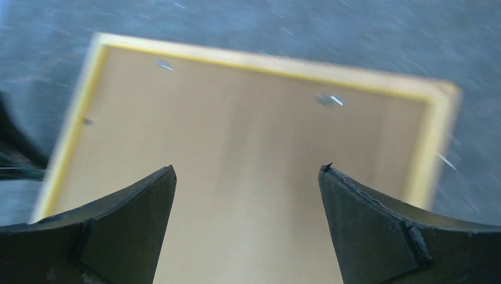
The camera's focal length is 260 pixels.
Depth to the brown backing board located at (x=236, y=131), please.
approx. 288 mm
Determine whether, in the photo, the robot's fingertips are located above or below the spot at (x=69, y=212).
above
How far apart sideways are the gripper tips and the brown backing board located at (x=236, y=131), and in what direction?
13 mm left
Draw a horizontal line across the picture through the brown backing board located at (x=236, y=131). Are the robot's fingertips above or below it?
below
